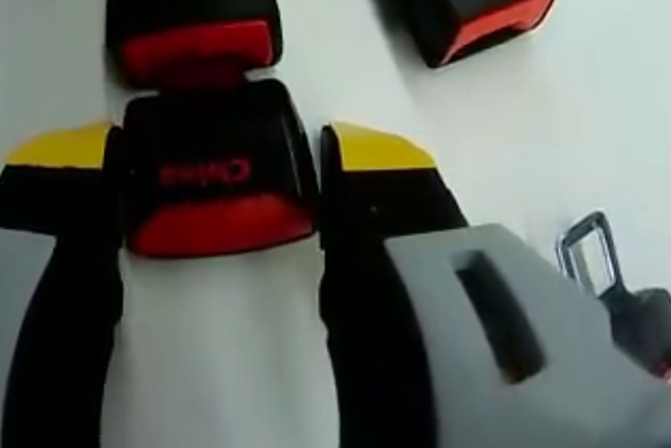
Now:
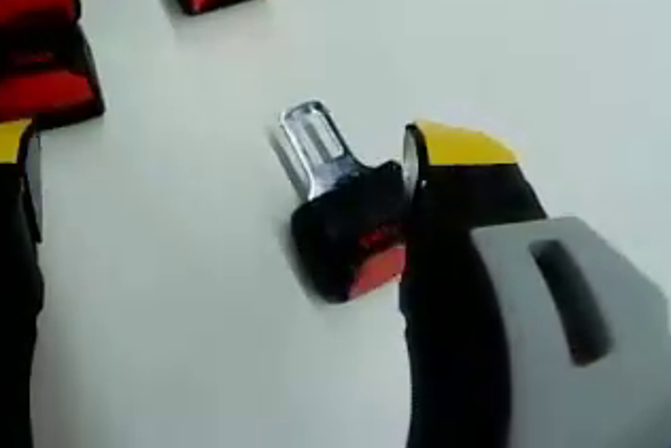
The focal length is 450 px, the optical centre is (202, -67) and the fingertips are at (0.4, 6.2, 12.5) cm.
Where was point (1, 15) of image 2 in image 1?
[150, 64]
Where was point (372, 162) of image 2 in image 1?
[637, 291]
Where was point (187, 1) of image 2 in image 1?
[436, 45]
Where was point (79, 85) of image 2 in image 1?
[293, 218]
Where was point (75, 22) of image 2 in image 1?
[272, 70]
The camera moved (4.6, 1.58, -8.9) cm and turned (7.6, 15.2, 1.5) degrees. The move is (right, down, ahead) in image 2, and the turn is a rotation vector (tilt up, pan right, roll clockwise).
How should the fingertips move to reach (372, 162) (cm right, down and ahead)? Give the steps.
In image 1: (637, 291)
Lens distortion: too large to triangulate
Depth by eye ≈ 16.5 cm
Right of the camera ≈ 7.3 cm
Down from the camera ≈ 9.8 cm
Offset = (right, down, depth) − fingertips = (7.3, 9.8, 16.5) − (0.4, 6.2, 12.5) = (6.9, 3.6, 4.0) cm
Between the fingers? no
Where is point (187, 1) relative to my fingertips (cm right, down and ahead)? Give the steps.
In image 1: (436, 45)
Lens distortion: too large to triangulate
Depth by eye ≈ 21.9 cm
Right of the camera = (x − centre x) × depth ÷ focal length = (187 − 202) × 21.9 ÷ 450 = -0.7 cm
Down from the camera = (y − centre y) × depth ÷ focal length = (1 − (-67)) × 21.9 ÷ 450 = 3.3 cm
Offset = (right, down, depth) − fingertips = (-0.7, 3.3, 21.9) − (0.4, 6.2, 12.5) = (-1.1, -2.9, 9.4) cm
Between the fingers? no
